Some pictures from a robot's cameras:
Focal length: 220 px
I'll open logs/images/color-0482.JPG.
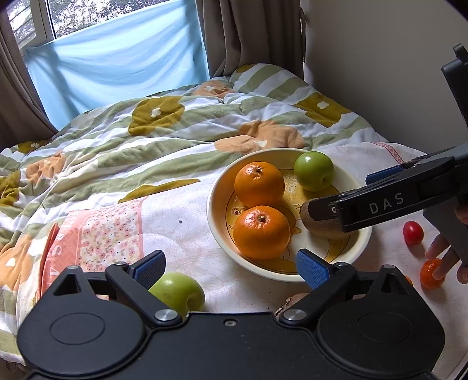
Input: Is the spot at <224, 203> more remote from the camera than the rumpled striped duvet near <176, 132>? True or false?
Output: false
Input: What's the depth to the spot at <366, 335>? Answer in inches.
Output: 1.8
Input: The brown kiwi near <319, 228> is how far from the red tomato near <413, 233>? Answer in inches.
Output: 5.7
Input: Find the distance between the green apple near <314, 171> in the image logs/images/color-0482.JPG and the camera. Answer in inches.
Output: 10.2
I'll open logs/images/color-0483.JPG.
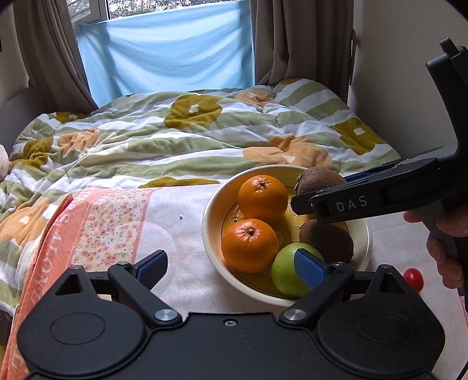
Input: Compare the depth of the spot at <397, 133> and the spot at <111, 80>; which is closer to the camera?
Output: spot at <397, 133>
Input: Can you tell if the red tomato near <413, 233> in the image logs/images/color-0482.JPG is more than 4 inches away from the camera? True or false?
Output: true
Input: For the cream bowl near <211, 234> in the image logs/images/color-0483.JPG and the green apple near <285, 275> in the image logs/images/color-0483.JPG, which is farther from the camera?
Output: cream bowl
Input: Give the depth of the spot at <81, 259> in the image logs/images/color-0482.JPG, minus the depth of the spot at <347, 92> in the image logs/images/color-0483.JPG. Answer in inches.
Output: -34.6
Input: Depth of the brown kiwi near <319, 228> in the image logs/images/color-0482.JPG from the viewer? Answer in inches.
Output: 8.9
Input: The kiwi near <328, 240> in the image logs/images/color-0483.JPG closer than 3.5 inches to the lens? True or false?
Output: false
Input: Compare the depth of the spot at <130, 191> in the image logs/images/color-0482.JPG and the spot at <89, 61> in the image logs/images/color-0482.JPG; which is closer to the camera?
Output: spot at <130, 191> in the image logs/images/color-0482.JPG
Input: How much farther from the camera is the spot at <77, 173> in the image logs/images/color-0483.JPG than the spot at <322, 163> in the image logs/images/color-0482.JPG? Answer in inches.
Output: 17.9
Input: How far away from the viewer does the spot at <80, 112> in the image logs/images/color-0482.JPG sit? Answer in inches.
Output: 45.2
